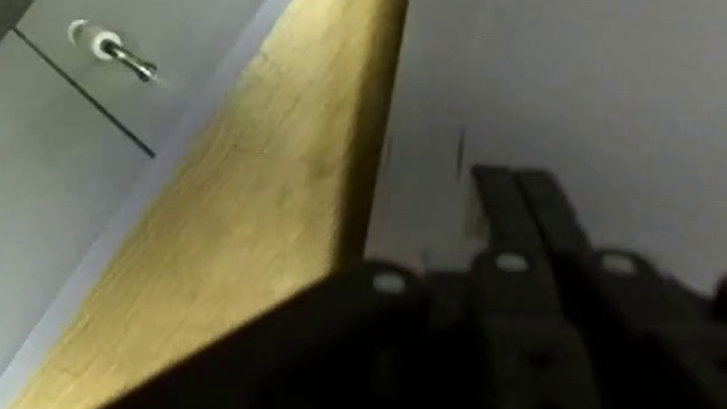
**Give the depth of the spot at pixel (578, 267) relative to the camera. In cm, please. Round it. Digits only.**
13

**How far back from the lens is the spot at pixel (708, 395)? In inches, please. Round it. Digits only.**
4

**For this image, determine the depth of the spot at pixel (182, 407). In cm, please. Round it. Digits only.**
10

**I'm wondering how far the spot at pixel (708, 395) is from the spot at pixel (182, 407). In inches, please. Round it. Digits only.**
2

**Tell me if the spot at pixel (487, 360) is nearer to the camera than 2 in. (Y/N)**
N.

